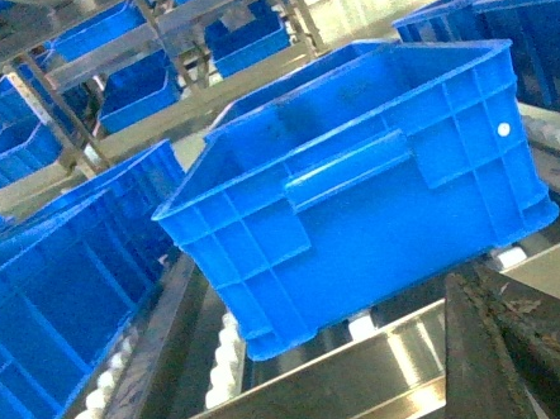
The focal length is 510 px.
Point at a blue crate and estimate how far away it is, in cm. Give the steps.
Position in the image: (308, 208)
Endpoints: (196, 261), (517, 107)
Span in pixels = √((517 - 196)² + (261 - 107)²) = 356 px
True span ≈ 29.3 cm
Depth = focal length · true span / span in pixels = 510 · 29.3 / 356 = 42.0 cm
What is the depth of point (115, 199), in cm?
76.5
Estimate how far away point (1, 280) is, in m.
0.507
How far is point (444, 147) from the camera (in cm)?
40.9
